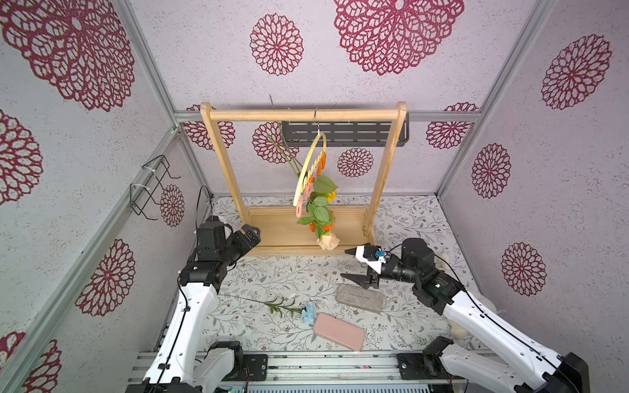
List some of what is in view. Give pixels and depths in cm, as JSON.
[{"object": "blue flower with stem", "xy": [308, 309], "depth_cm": 82.2}, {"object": "orange clothes peg top", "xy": [323, 159], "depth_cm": 95.8}, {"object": "pink case", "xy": [341, 332], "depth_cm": 80.7}]
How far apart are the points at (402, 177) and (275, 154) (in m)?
0.63
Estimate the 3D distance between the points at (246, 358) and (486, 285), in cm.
93.5
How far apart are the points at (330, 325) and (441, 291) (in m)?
0.42
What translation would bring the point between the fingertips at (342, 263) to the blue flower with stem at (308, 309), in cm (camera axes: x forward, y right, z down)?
14.2, -9.8, 18.3
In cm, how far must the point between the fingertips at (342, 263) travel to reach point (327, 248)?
14.7
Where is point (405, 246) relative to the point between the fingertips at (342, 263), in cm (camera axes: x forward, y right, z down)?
-11.8, 13.1, -6.0
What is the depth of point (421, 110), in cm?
95.0
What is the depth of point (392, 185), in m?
1.26
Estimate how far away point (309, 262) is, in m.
1.00
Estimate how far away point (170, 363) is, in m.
0.40
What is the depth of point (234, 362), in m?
0.65
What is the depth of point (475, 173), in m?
1.03
